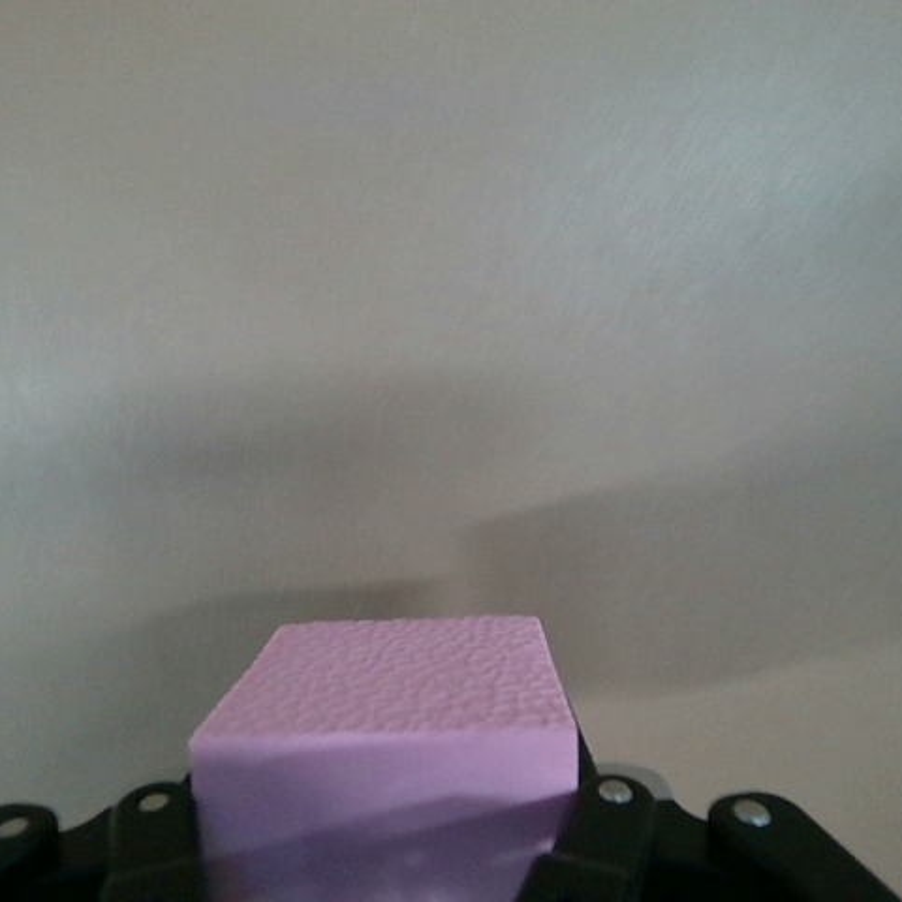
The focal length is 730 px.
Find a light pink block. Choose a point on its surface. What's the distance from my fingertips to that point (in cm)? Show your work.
Where the fingertips would meet: at (405, 718), depth ≈ 16.4 cm
Light pink block: at (384, 760), depth ≈ 10.7 cm
Forward = object depth − fingertip depth = 10.7 − 16.4 = -5.7 cm
Right of the fingertips ≈ 0.1 cm
Down from the fingertips ≈ -1.4 cm
Total distance = √(forward² + right² + down²) = √((-5.7)² + 0.1² + (-1.4)²) = 5.9 cm
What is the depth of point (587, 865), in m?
0.089
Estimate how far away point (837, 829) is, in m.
0.246
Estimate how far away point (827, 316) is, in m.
0.220
